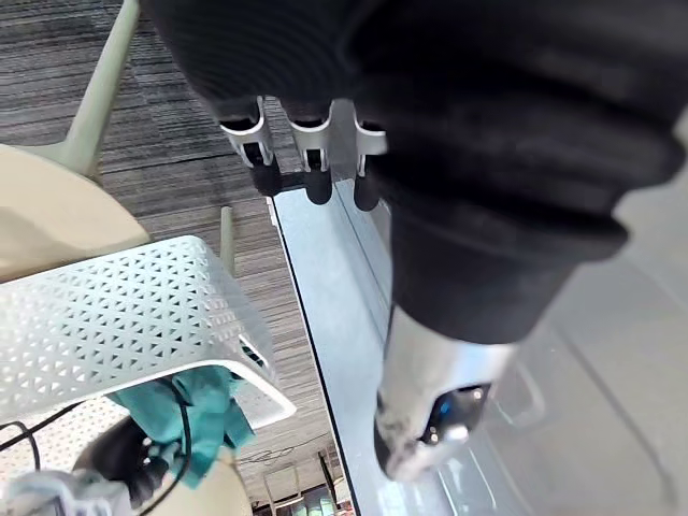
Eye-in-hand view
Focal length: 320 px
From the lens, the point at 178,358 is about twenty-five centimetres away.
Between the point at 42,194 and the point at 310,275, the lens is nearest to the point at 42,194.
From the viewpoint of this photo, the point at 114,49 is thirty-seven centimetres away.
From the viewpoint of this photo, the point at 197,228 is seventy-nine centimetres away.
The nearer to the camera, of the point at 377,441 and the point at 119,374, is the point at 377,441.
